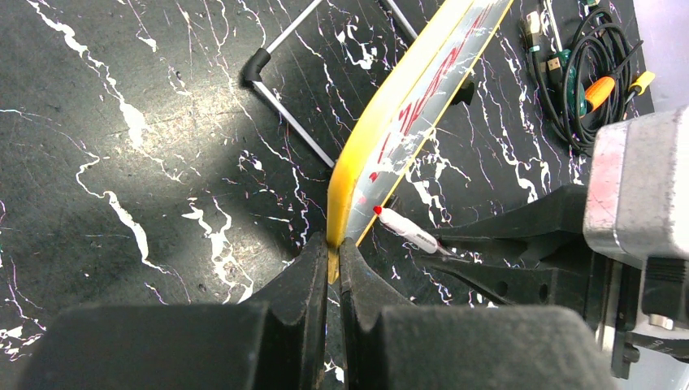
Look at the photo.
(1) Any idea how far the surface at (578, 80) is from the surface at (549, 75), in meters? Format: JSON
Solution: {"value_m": 0.032}
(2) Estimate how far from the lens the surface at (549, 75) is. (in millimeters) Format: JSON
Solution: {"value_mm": 441}
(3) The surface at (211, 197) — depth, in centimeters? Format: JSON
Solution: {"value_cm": 24.8}
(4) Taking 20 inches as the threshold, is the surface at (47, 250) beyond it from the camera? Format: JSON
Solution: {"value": false}
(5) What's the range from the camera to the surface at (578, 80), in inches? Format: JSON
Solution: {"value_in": 16.9}
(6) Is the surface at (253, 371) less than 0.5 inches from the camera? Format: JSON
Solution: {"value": false}
